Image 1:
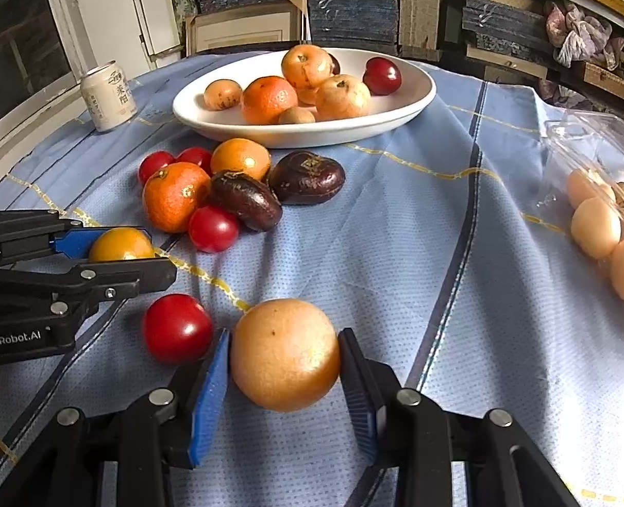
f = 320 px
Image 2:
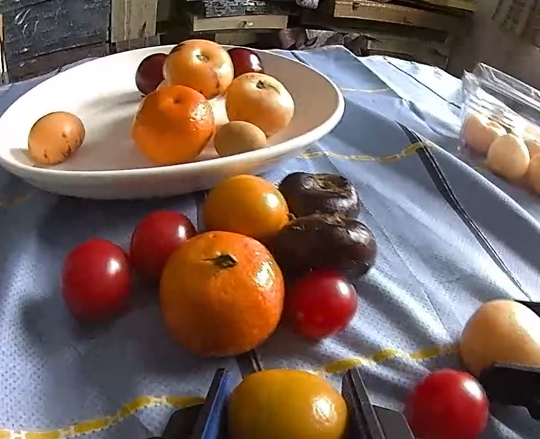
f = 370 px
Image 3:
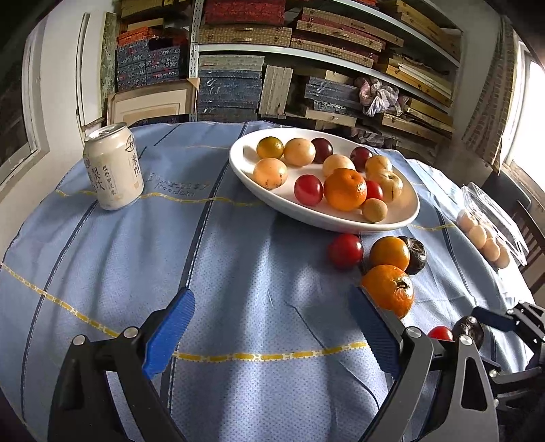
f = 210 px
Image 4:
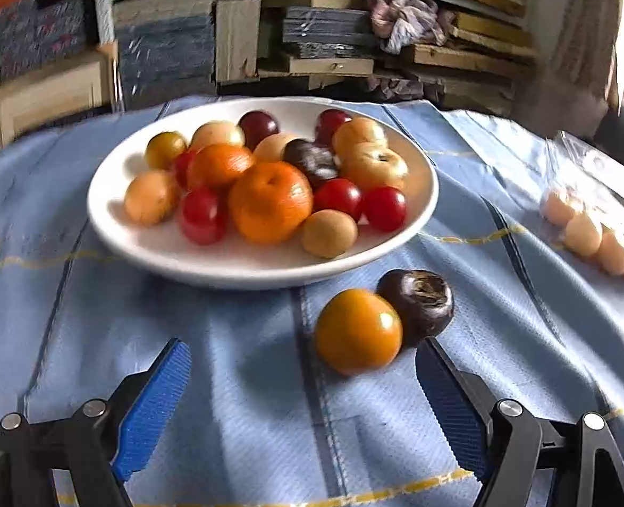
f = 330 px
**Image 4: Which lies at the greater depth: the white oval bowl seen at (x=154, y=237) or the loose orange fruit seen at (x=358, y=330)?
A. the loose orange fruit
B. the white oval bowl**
B. the white oval bowl

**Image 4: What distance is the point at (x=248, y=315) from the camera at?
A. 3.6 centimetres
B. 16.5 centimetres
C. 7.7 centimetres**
B. 16.5 centimetres

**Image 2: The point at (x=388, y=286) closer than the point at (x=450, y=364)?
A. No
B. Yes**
A. No

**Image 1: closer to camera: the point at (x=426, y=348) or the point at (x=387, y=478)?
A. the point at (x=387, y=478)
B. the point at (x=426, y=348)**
A. the point at (x=387, y=478)

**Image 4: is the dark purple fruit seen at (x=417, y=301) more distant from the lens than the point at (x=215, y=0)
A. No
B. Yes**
A. No

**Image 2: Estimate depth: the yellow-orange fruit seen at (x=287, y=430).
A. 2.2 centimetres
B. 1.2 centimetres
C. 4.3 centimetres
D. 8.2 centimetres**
D. 8.2 centimetres

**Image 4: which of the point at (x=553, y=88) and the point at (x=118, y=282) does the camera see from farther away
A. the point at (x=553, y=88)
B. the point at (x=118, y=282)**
A. the point at (x=553, y=88)

